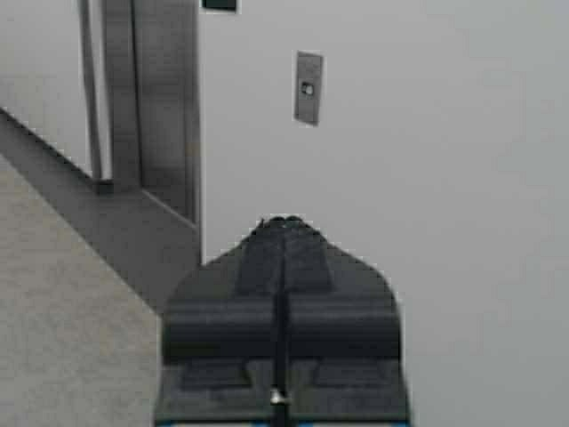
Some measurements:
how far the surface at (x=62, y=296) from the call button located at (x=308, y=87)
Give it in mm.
Straight line: 1250 millimeters.

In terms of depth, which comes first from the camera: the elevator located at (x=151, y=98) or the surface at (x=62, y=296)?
That would be the surface at (x=62, y=296).

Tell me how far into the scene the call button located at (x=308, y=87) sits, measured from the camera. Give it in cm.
144 centimeters or so.

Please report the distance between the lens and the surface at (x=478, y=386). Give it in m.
It's about 1.24 meters away.

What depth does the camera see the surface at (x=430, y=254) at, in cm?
Roughly 125 centimeters from the viewpoint.

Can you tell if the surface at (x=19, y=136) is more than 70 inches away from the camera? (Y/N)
Y.

